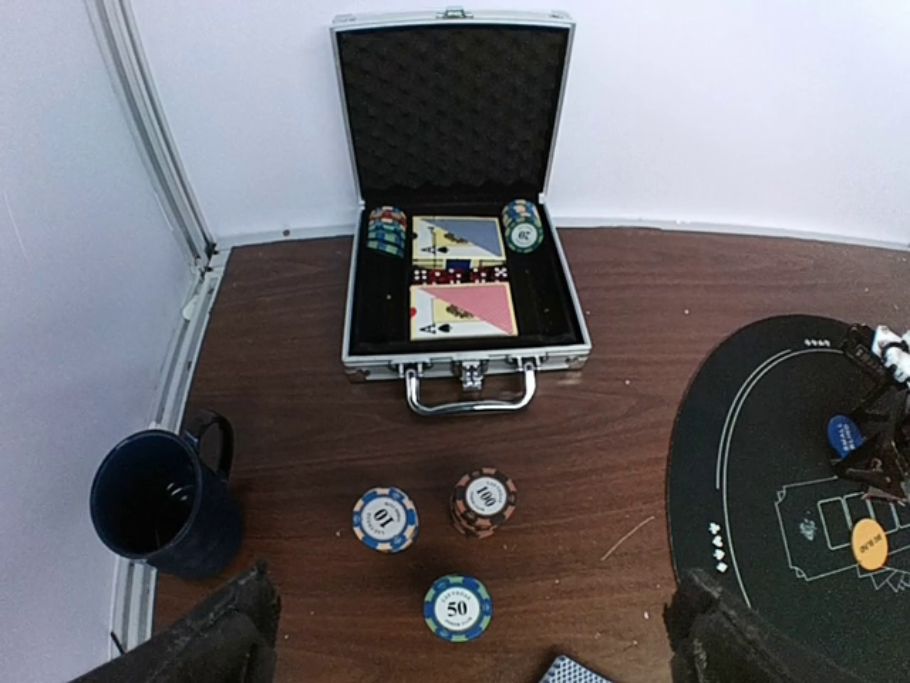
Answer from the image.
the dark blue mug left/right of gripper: left
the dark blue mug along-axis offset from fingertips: 7 inches
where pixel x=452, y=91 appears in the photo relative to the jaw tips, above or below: above
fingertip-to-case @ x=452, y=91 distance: 16 inches
